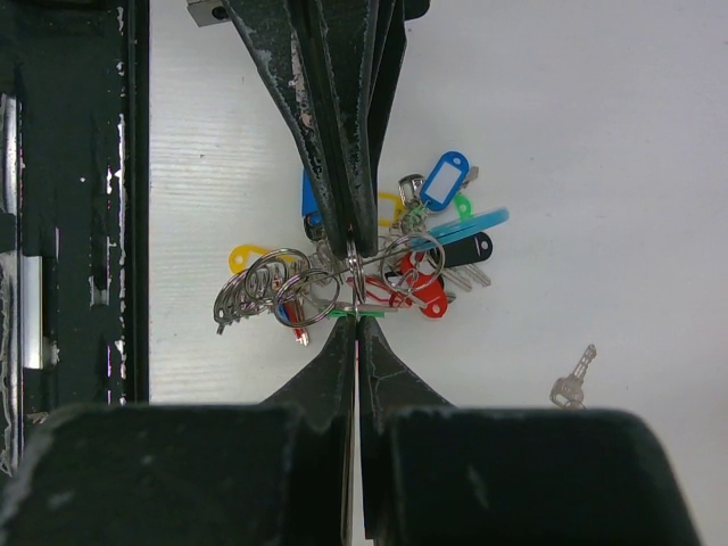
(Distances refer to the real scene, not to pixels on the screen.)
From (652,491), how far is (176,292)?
0.291m

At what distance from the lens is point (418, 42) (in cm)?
31.3

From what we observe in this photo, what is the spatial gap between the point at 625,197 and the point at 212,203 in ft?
0.994

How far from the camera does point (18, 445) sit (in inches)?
10.49

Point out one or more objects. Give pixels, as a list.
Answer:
- keyring (468, 223)

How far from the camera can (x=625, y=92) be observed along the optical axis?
338 millimetres

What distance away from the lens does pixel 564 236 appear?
32.8cm

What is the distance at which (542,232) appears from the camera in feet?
1.068

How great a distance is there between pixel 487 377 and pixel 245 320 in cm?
17.4

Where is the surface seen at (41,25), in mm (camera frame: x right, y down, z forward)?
(-199, -154, 272)

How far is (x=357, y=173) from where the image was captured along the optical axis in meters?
0.114

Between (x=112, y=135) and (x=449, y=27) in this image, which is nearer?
(x=112, y=135)

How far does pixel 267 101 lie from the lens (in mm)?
296

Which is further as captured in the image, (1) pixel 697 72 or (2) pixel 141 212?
(1) pixel 697 72

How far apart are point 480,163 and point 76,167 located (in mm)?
267

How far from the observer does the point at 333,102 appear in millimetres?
105

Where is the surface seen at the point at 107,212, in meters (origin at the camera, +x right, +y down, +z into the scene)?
(-0.162, -0.039, 0.278)
